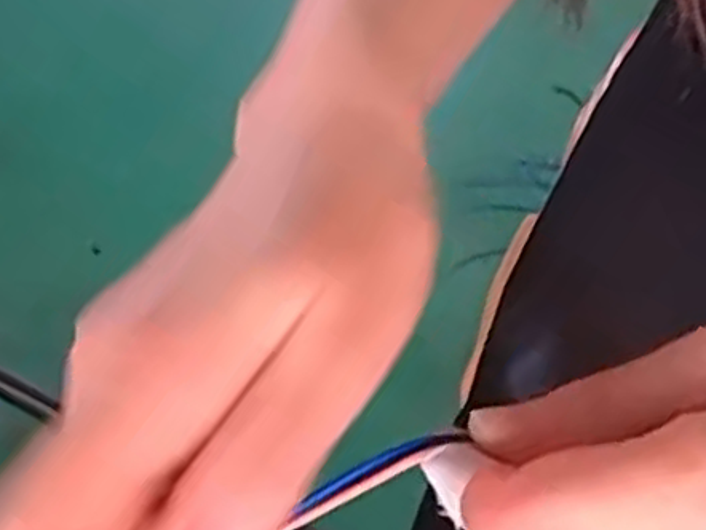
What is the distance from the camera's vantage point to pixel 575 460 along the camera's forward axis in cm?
19.8

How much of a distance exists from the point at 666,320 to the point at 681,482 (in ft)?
1.295

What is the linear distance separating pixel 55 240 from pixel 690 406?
6.909 feet

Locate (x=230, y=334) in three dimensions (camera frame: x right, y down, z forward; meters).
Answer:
(-0.025, 0.014, 0.181)

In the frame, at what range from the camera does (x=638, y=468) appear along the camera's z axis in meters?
0.193

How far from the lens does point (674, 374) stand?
223 millimetres

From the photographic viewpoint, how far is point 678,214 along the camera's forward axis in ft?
1.892

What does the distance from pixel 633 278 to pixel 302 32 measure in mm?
359

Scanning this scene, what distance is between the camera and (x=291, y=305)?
0.184 m

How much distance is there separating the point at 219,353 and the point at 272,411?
1.6 centimetres

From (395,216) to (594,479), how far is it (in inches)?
2.74

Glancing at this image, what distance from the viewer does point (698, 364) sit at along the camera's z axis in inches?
8.81

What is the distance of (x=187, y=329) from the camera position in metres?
0.182

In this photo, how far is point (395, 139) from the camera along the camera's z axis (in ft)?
0.748

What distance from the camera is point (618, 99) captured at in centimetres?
59.8

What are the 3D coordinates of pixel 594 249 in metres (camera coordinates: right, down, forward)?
(0.143, -0.007, 0.587)

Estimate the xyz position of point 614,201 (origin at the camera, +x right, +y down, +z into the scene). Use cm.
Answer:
(15.4, -3.5, 59.0)
